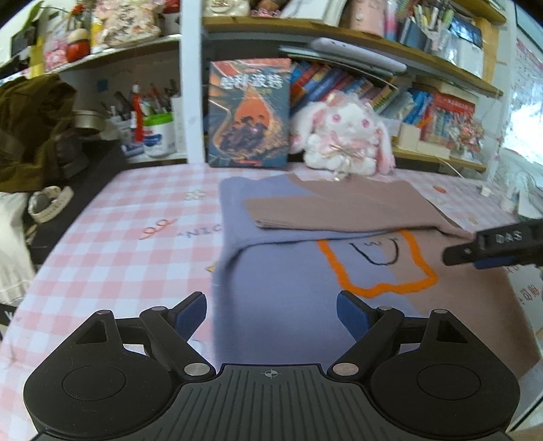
Prompt: Could you estimate how far the spot at pixel x=173, y=275 is from the camera? Measure in cm. Tell me briefly.
Response: It's roughly 25.7 cm from the lens.

Prompt: Can you estimate how far the spot at pixel x=173, y=275 is from the spot at pixel x=197, y=303? Measure in cm. Tell me briefly.
Response: About 15.4 cm apart.

Prompt: Estimate the distance between the camera and the spot at pixel x=258, y=427. Measure in cm. Tell me briefly.
Response: I'd say 4.1 cm.

Prompt: What's the distance from my viewpoint to the spot at pixel x=357, y=63? Measure in cm. Tell me briefly.
Response: About 46.1 cm from the camera.

